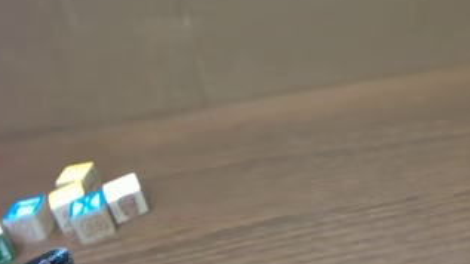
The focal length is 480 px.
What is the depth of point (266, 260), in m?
0.37
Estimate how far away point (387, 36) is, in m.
0.60
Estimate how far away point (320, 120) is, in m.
0.56
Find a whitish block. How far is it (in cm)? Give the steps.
Pixel: (30, 220)
Edges: (22, 201), (35, 240)
Apparent size = √((35 − 22)² + (240 − 201)²) = 41 px
True size ≈ 3.8 cm
Distance from the camera = focal length × true size / apparent size = 480 × 3.8 / 41 = 44.5 cm
